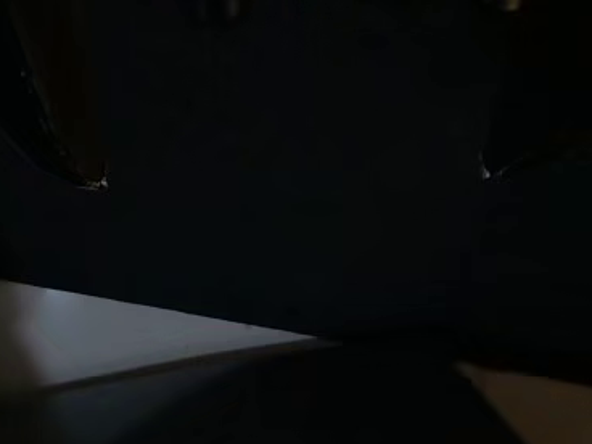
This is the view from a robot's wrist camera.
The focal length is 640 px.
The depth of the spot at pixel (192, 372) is 698mm.
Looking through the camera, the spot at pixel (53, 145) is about 88mm away.
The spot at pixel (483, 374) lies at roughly 842mm from the camera.
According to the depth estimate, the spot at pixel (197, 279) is 722mm from the camera.
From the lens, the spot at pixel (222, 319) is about 738mm away.
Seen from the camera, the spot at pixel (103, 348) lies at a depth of 715mm.
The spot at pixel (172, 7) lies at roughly 650mm from the camera.
